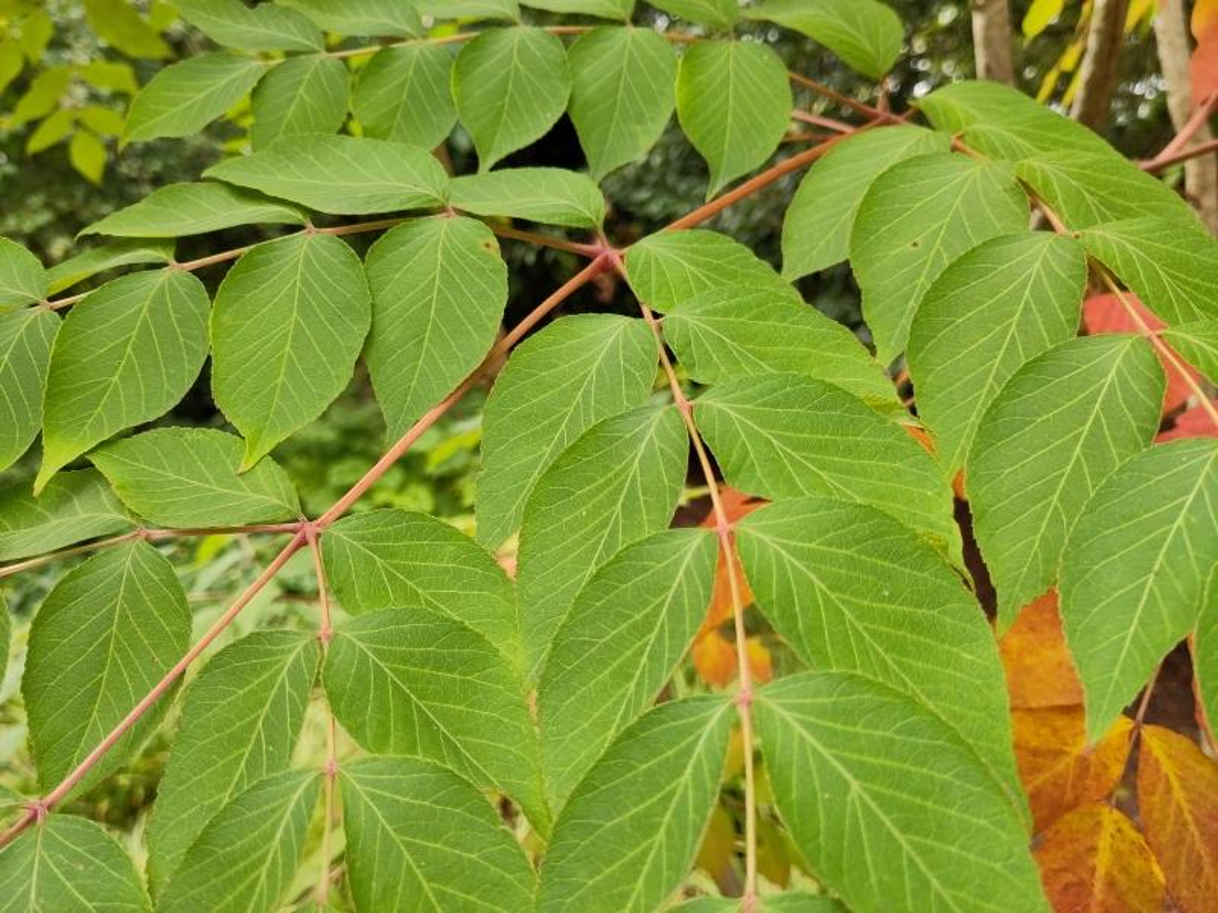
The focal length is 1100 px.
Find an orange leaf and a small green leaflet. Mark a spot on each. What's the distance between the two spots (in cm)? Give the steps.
Orange leaf: at (1066, 760), depth ≈ 33.7 cm
Small green leaflet: at (880, 613), depth ≈ 22.1 cm
Offset across the image ≈ 10.5 cm
Depth offset = 33.7 - 22.1 = 11.6 cm
Total distance = sqrt(offset across the image^2 + depth offset^2) = sqrt(10.5^2 + 11.6^2) = 15.6 cm
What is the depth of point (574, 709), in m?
0.219
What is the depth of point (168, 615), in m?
0.282
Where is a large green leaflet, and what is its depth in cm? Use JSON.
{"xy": [1054, 454], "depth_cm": 24.4}
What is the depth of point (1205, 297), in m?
0.280
